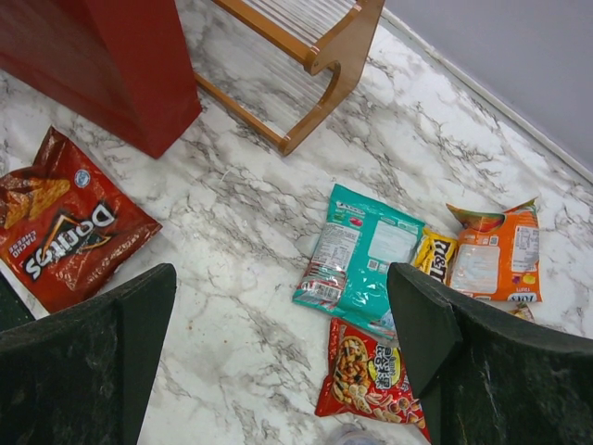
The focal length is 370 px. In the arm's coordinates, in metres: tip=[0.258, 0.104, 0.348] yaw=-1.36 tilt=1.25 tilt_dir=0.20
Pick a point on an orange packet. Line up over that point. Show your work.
Orange packet: pixel (491, 255)
Going straight down, the gripper lands at: (275, 334)
Gap right in the image ≈ 0.278 m
Gap up in the image ≈ 0.093 m
Image right, in the arm's axes = (cos(yaw), sin(yaw)) = (cos(-1.36), sin(-1.36)) = (0.209, -0.978)
Image up, in the arm's axes = (-sin(yaw), cos(yaw)) = (0.978, 0.209)
Move = gap right * image right + gap up * image up = 0.278 * (0.209, -0.978) + 0.093 * (0.978, 0.209) = (0.149, -0.252) m
New position = tip + move = (0.258, 0.104) + (0.149, -0.252) = (0.407, -0.148) m
Length of the move = sqrt(0.149^2 + (-0.252)^2) = 0.293 m
Lined up before moving (within 0.02 m)? 0.293 >= 0.02, so no
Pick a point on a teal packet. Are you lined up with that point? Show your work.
Teal packet: pixel (361, 255)
Going straight down, the gripper lands at: (275, 334)
Gap right in the image ≈ 0.109 m
Gap up in the image ≈ 0.094 m
Image right, in the arm's axes = (cos(yaw), sin(yaw)) = (cos(-1.36), sin(-1.36)) = (0.209, -0.978)
Image up, in the arm's axes = (-sin(yaw), cos(yaw)) = (0.978, 0.209)
Move = gap right * image right + gap up * image up = 0.109 * (0.209, -0.978) + 0.094 * (0.978, 0.209) = (0.115, -0.087) m
New position = tip + move = (0.258, 0.104) + (0.115, -0.087) = (0.373, 0.017) m
Length of the move = sqrt(0.115^2 + (-0.087)^2) = 0.144 m
Lined up (within 0.02 m)? 0.144 >= 0.02, so no
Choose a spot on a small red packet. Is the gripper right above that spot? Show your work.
Small red packet: pixel (371, 375)
Going straight down, the gripper lands at: (275, 334)
Gap right in the image ≈ 0.106 m
Gap up in the image ≈ -0.049 m
Image right, in the arm's axes = (cos(yaw), sin(yaw)) = (cos(-1.36), sin(-1.36)) = (0.209, -0.978)
Image up, in the arm's axes = (-sin(yaw), cos(yaw)) = (0.978, 0.209)
Move = gap right * image right + gap up * image up = 0.106 * (0.209, -0.978) + (-0.049) * (0.978, 0.209) = (-0.026, -0.114) m
New position = tip + move = (0.258, 0.104) + (-0.026, -0.114) = (0.232, -0.010) m
Length of the move = sqrt((-0.026)^2 + (-0.114)^2) = 0.117 m
Lined up (within 0.02 m)? 0.117 >= 0.02, so no
